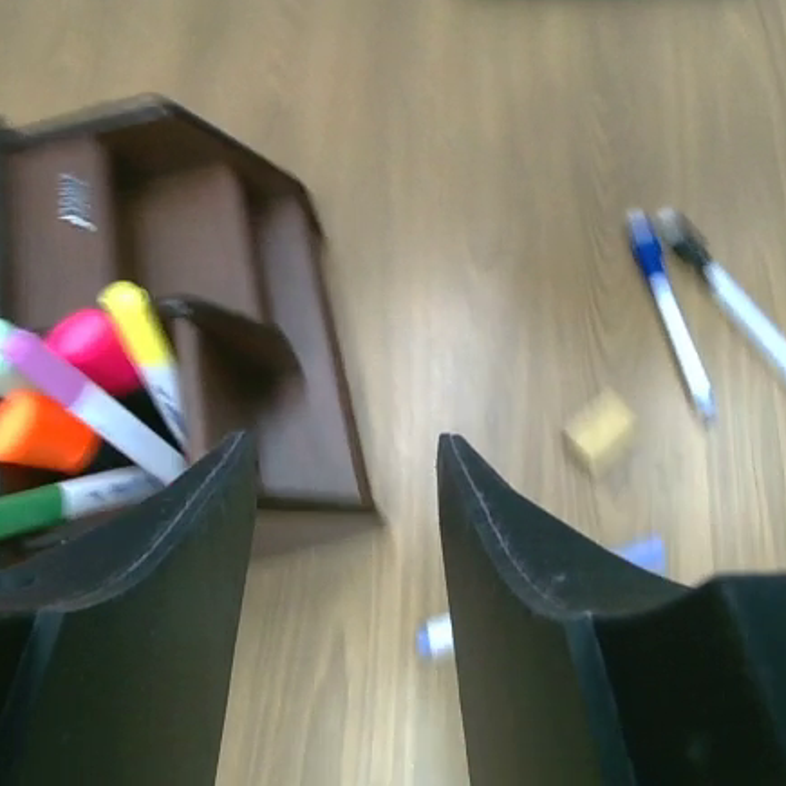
Which edge of the photo, left or right, is the dark brown organiser located at <132, 190> nearer to?
1) right 2) left
-> 2
If this image were rotated 180 degrees, which side of the gripper would the yellow-capped marker located at <125, 299> be on, left or right?
1) right 2) left
-> 1
If this photo were cut into a left photo and a right photo, which one, left or right, would the pink cap located at <85, 338> mostly be missing from?
1) right 2) left
-> 1
Which way should the gripper drift, right or left, to bump into the dark brown organiser located at <132, 190>?
1) left 2) right
-> 1
Poking the pink cap located at <85, 338> so it moves toward the image's vertical centre line: left or right side?
1) right 2) left
-> 2
Should a centred tool travel towards or away from the left side of the frame to grab the pink-capped marker located at <56, 378>?
1) towards 2) away from
-> 1
